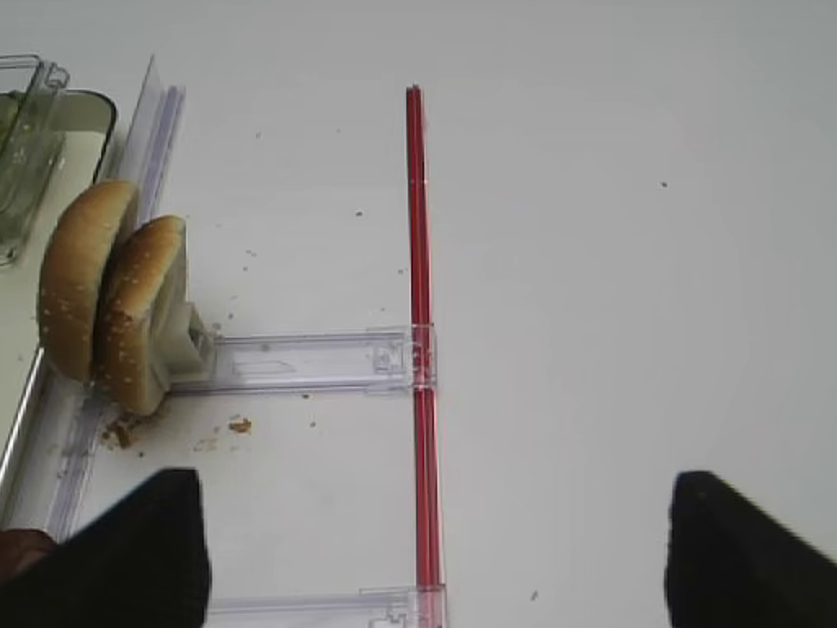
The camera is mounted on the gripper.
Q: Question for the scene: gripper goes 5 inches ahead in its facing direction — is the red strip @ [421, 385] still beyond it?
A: Yes.
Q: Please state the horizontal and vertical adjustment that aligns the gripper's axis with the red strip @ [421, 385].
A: Move the gripper 0.3 inches left and 4.3 inches down.
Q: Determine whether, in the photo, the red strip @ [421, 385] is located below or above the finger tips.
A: The red strip @ [421, 385] appears above the finger tips in the photo.
